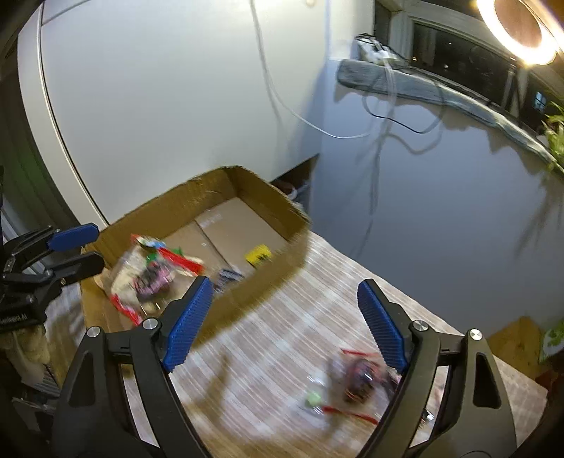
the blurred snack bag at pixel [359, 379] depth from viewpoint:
5.3 inches
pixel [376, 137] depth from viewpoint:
20.3 inches
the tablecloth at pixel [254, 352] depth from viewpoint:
7.2 inches
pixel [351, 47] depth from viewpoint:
19.2 inches
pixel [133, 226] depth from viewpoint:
9.6 inches
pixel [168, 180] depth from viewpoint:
14.0 inches
